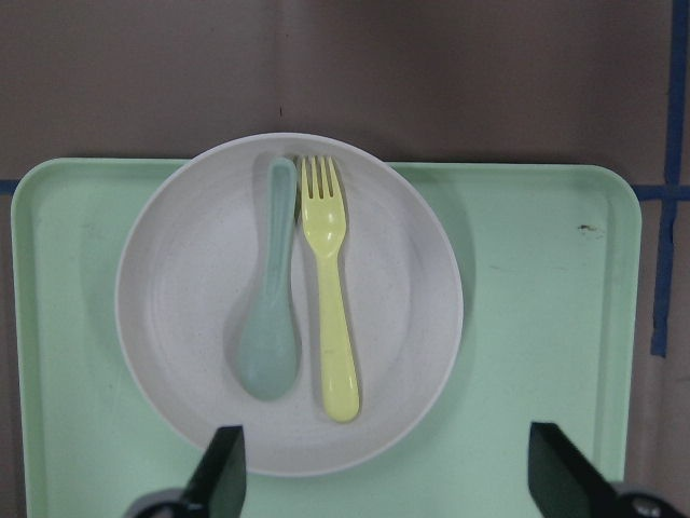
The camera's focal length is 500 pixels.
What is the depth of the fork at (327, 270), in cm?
30.9
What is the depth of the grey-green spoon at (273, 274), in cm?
31.3
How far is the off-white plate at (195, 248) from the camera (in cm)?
29.0
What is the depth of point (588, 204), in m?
0.31
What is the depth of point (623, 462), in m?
0.33
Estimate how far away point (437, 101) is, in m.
0.31
